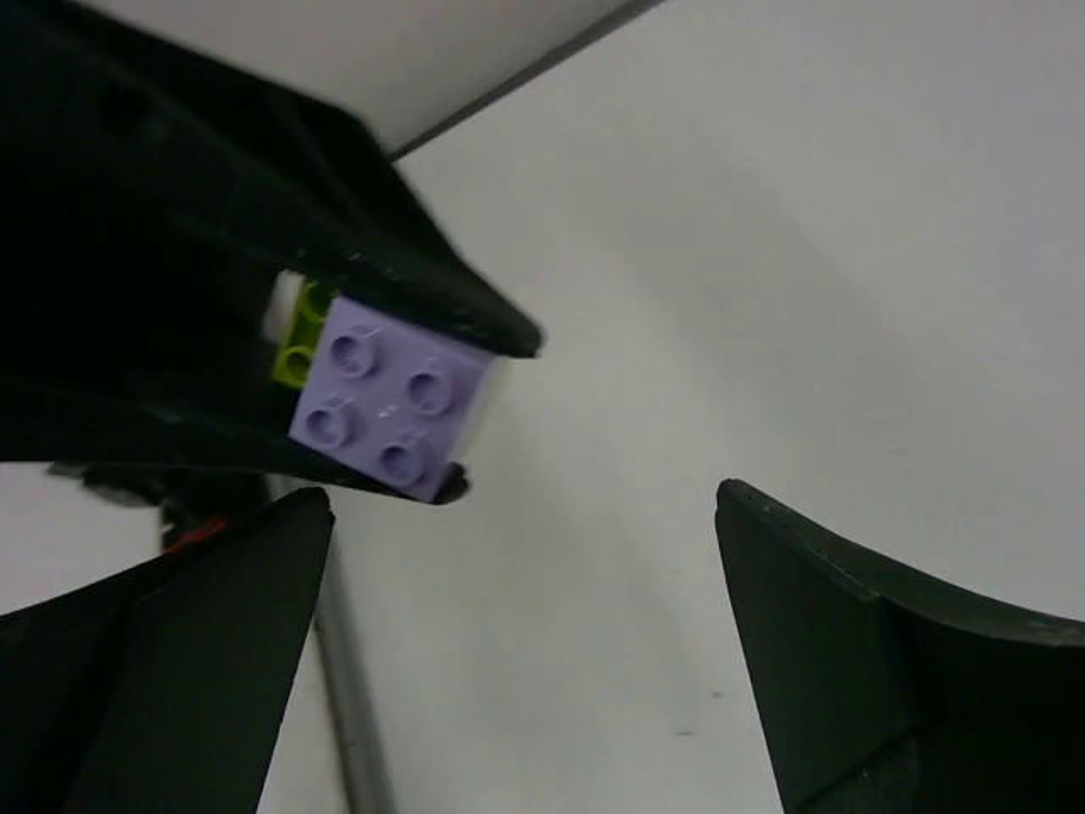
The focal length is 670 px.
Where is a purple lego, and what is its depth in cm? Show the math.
Pixel: (390, 390)
Opposite edges: (311, 369), (462, 429)
Apparent span = √((462 - 311)² + (429 - 369)²) = 162 px
Actual span ≈ 3.1 cm
Distance from the camera = focal length × actual span / apparent span = 670 × 3.1 / 162 = 12.8 cm
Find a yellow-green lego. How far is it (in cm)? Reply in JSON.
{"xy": [283, 372], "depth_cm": 15.2}
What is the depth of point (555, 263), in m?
0.521
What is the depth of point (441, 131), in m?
0.633
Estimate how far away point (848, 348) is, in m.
0.417
